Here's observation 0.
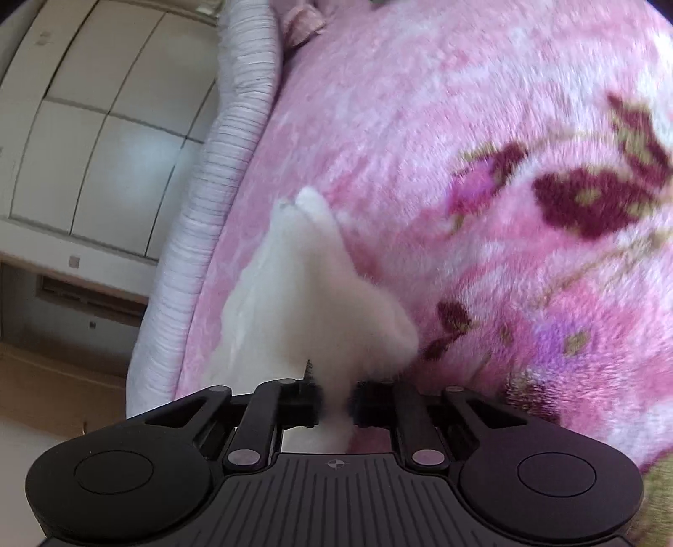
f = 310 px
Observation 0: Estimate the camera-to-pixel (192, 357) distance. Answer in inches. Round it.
24 inches.
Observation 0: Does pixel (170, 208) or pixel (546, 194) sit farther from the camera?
Pixel (170, 208).
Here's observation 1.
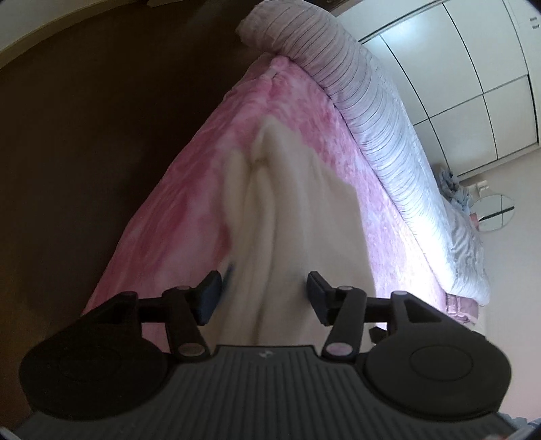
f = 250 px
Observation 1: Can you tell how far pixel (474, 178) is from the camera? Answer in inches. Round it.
75 inches.
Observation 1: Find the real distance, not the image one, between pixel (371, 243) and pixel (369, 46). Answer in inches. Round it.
64 inches.
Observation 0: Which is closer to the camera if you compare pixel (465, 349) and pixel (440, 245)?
Pixel (465, 349).
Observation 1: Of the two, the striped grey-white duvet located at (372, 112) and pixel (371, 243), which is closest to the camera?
Pixel (371, 243).
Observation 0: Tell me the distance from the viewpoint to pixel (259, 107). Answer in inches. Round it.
23 inches.
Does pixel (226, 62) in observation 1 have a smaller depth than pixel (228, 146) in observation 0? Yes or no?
No.
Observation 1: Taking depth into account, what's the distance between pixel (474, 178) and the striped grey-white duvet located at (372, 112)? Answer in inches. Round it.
92 inches.
